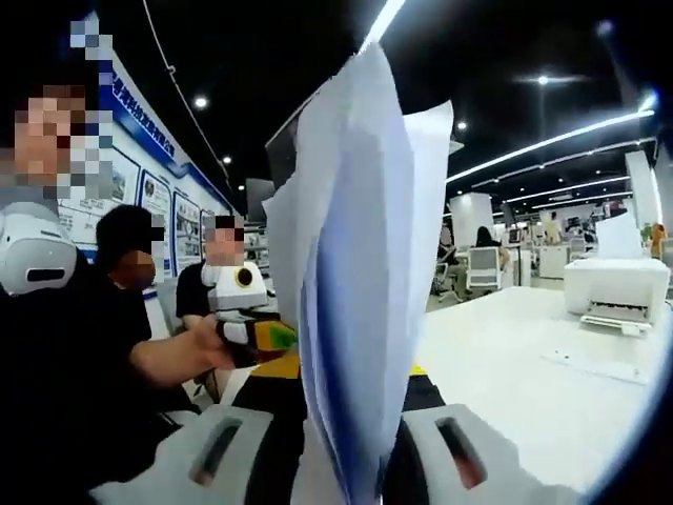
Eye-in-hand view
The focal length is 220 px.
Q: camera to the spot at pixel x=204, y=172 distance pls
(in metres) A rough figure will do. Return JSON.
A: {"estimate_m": 3.1}
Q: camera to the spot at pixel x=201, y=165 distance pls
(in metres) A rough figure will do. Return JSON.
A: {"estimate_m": 2.9}
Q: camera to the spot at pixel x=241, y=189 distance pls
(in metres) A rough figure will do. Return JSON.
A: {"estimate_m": 4.8}
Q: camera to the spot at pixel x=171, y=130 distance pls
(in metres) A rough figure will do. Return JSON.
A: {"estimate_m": 1.8}
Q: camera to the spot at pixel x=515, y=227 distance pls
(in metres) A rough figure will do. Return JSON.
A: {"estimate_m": 2.6}
